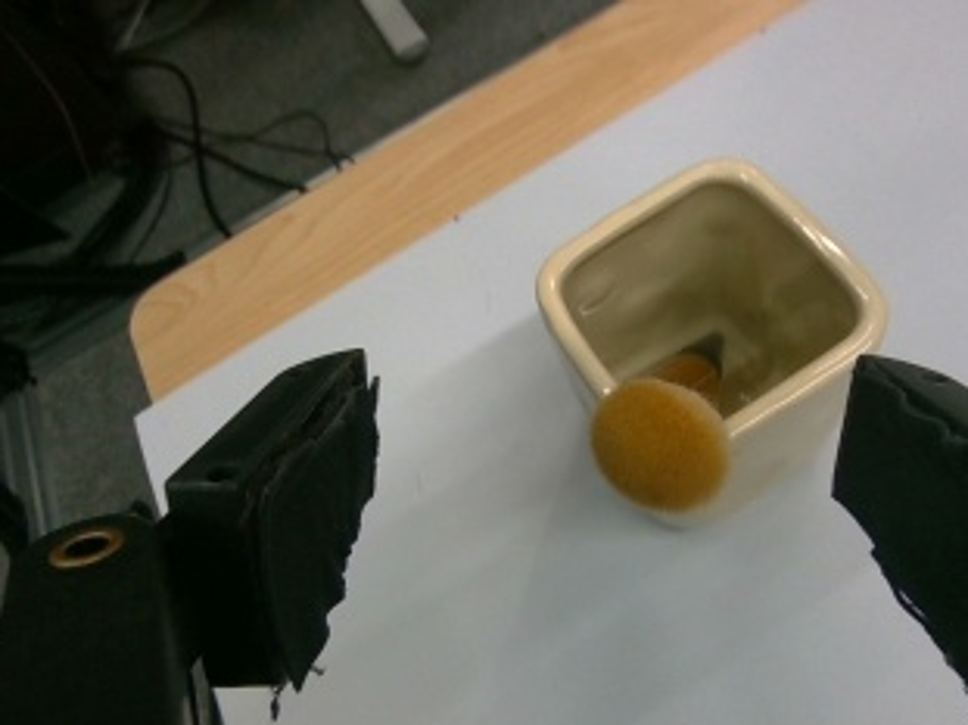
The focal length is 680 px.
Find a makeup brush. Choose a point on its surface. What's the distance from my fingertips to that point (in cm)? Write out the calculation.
Where the fingertips would meet: at (602, 418), depth ≈ 11.4 cm
Makeup brush: at (661, 449), depth ≈ 13.6 cm
Forward = object depth − fingertip depth = 13.6 − 11.4 = 2.2 cm
Right of the fingertips ≈ 1.4 cm
Down from the fingertips ≈ 0.8 cm
Straight-line distance = √(forward² + right² + down²) = √(2.2² + 1.4² + 0.8²) = 2.7 cm
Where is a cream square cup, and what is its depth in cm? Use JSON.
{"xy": [711, 262], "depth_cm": 25.1}
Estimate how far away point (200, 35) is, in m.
1.513
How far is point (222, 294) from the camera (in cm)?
40.0
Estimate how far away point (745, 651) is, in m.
0.251
